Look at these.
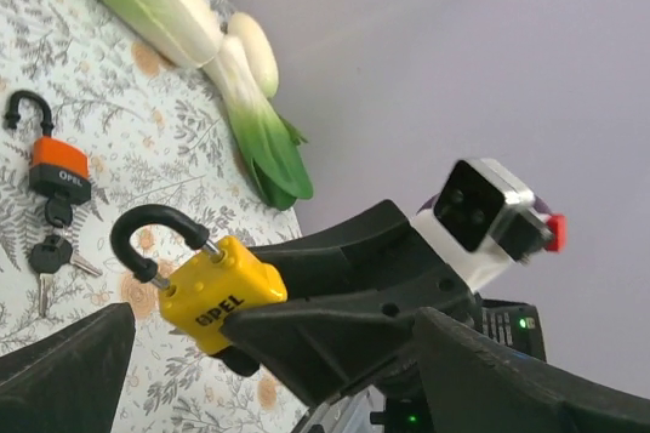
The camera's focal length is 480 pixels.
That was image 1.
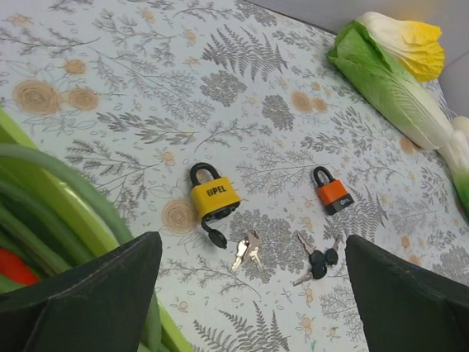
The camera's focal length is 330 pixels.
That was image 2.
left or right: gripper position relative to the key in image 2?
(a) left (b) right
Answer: (a) left
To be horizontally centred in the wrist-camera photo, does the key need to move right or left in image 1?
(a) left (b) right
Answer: (b) right
